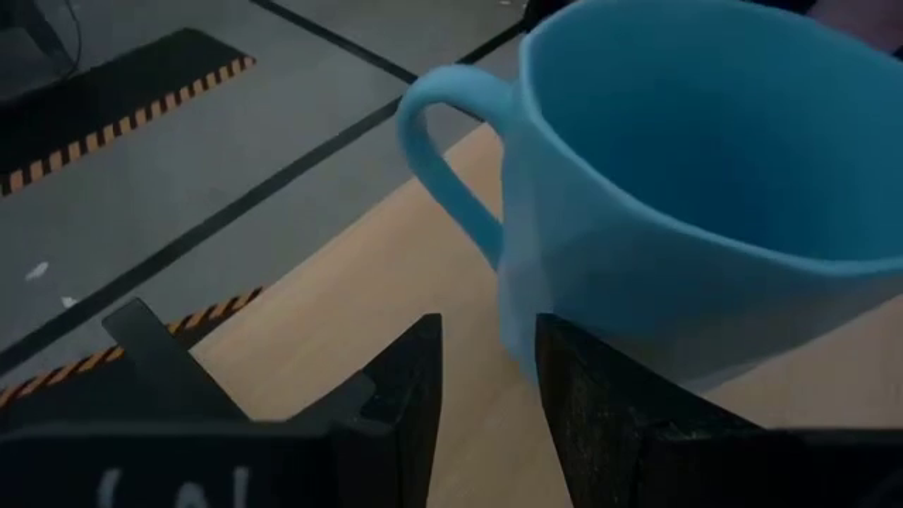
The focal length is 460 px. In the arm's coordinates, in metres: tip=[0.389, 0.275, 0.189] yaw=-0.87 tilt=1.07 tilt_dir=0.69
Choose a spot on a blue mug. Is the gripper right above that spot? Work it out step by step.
Blue mug: pixel (694, 119)
Going straight down, the gripper lands at: (484, 414)
Gap right in the picture ≈ 0.060 m
Gap up in the picture ≈ 0.060 m
Picture right, in the arm's axes = (cos(yaw), sin(yaw)) = (cos(-0.87), sin(-0.87)) = (0.645, -0.764)
Picture up, in the arm's axes = (-sin(yaw), cos(yaw)) = (0.764, 0.645)
Move = gap right × picture right + gap up × picture up = 0.060 × (0.645, -0.764) + 0.060 × (0.764, 0.645) = (0.085, -0.007) m
Goal = tip + move = (0.389, 0.275) + (0.085, -0.007) = (0.474, 0.268) m
Length of the move = √(0.085² + (-0.007)²) = 0.085 m
Lined up (within 0.02 m)? 0.085 ≥ 0.02, so no
